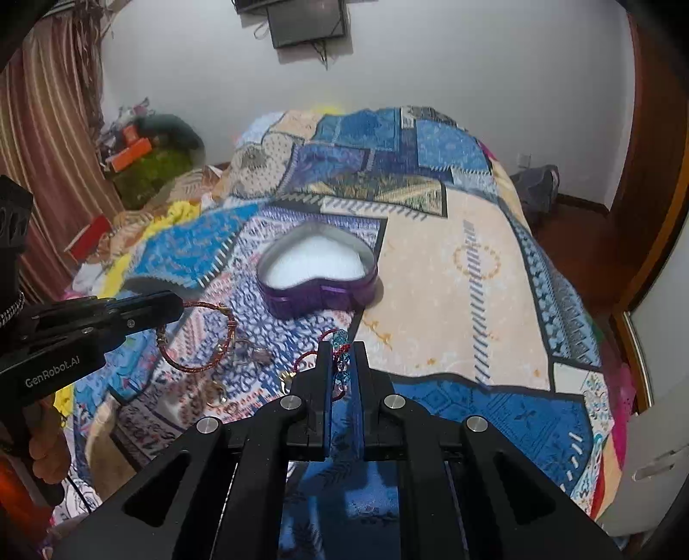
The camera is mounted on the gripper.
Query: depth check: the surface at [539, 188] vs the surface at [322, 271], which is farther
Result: surface at [539, 188]
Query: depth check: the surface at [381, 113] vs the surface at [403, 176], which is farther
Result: surface at [381, 113]
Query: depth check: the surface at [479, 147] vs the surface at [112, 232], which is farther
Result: surface at [112, 232]
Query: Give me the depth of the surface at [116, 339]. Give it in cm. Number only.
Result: 10
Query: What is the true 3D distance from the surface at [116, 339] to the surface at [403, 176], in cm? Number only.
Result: 40
